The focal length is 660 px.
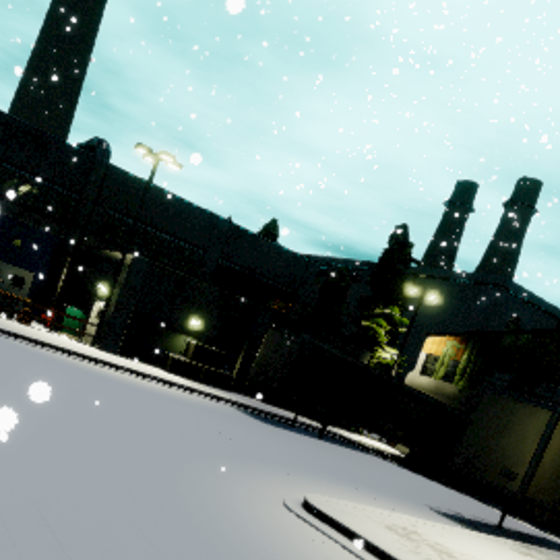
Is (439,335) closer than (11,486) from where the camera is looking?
No

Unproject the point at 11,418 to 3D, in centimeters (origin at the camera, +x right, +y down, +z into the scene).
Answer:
(-137, 71, 317)

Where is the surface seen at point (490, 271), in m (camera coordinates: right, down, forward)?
(20.43, -0.11, 69.45)

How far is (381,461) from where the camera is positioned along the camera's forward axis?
3069cm

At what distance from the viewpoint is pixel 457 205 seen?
7699cm

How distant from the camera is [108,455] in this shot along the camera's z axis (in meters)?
11.7

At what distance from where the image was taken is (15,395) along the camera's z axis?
14035mm

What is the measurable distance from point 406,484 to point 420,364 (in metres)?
18.9

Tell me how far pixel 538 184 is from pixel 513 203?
282cm

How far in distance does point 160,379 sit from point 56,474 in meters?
19.5

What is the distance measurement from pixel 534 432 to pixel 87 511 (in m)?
14.9

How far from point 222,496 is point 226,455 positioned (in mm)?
4701

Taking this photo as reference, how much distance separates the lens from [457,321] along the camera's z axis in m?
62.6

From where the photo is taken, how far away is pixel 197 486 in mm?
11952

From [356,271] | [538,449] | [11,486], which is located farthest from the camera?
[356,271]

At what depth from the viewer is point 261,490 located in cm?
1381

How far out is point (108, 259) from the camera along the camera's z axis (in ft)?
115

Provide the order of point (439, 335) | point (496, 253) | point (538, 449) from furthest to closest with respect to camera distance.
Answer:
1. point (496, 253)
2. point (439, 335)
3. point (538, 449)

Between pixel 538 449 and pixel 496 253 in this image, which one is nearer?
pixel 538 449

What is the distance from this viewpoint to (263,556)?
30.0 feet

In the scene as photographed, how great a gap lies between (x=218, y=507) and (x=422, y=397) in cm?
2426

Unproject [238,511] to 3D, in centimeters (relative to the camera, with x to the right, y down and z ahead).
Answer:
(-74, 415, 1125)
